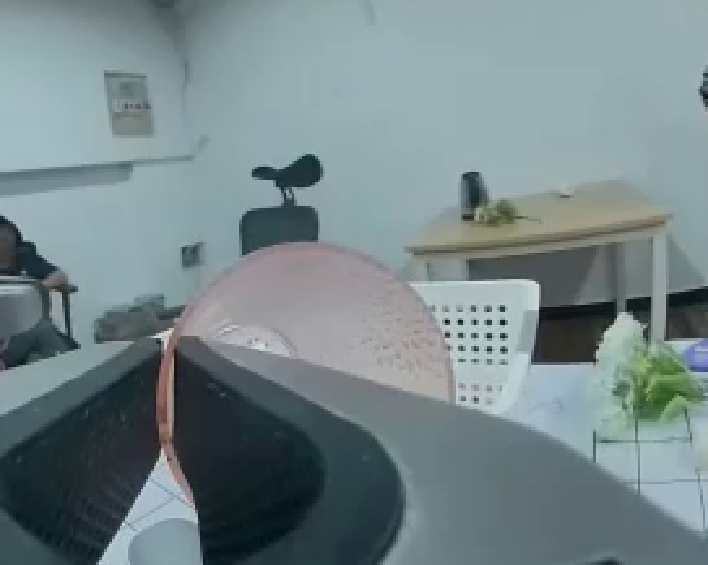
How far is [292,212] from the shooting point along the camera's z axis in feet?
5.020

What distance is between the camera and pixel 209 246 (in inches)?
134.55

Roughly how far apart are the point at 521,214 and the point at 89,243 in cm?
261.8

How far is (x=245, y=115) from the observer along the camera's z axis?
2879 mm

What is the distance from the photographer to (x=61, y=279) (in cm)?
182.4

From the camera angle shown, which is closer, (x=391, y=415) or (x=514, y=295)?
(x=391, y=415)

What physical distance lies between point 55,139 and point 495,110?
2.820m

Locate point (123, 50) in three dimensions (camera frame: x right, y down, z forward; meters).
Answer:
(-1.710, -1.800, 2.373)

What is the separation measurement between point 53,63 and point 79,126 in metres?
0.517

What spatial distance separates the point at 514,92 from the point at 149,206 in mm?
2649

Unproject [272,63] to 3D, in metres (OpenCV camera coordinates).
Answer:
(-0.512, -1.608, 2.654)

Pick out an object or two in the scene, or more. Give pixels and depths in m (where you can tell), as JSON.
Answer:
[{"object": "pink cup", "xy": [334, 318]}, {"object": "basket", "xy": [480, 334], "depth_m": 0.501}]

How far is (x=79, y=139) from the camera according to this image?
7.059 ft

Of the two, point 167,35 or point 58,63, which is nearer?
point 58,63

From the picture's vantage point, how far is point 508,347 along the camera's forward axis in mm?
492

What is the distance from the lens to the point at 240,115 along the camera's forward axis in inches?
113.92

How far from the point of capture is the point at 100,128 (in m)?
2.286

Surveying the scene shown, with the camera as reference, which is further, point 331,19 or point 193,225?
point 193,225
